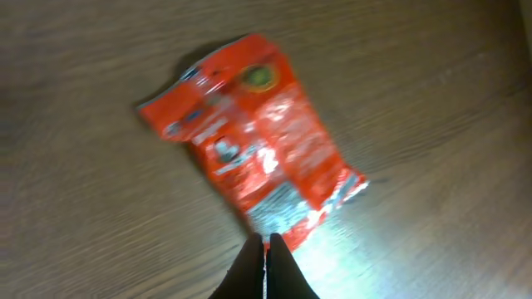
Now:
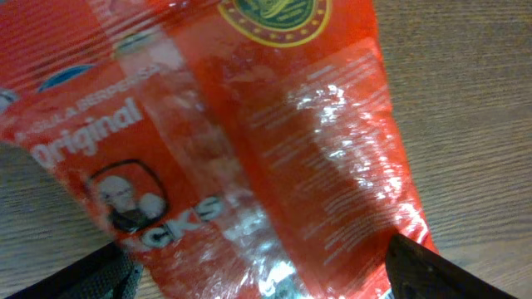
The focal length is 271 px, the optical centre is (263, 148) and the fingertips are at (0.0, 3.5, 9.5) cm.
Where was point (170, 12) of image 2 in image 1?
[222, 87]
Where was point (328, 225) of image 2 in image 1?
[300, 156]
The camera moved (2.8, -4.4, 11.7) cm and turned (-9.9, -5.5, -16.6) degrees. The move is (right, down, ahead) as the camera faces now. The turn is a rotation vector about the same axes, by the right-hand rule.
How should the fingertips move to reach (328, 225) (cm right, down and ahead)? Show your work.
Same point in image 1: (300, 156)
Lens distortion: small
Corrected for the turn = (300, 156) rotated by (9.9, 5.5, 16.6) degrees = (330, 124)
Parallax in y = 124 - 225 = -101 px
Pixels from centre = 124 - 148 = -24 px
Depth = (focal length * move down - pixels from centre * move ahead) / parallax = (271 * (-4.4) - (-24) * 11.7) / (-101) = (-1192.4 - (-280.8)) / (-101) = -911.6 / (-101) = 9.0 cm
Right of the camera = (x - centre x) * depth / focal length = (328 - 263) * 9.0 / 271 = 2.2 cm
Down from the camera = (y - centre y) * depth / focal length = (225 - 148) * 9.0 / 271 = 2.6 cm
From the fingertips = (right, down, depth) - fingertips = (2.2, 2.6, 9.0) - (0.0, 3.5, 9.5) = (2.2, -0.9, -0.5) cm
Between the fingers? maybe
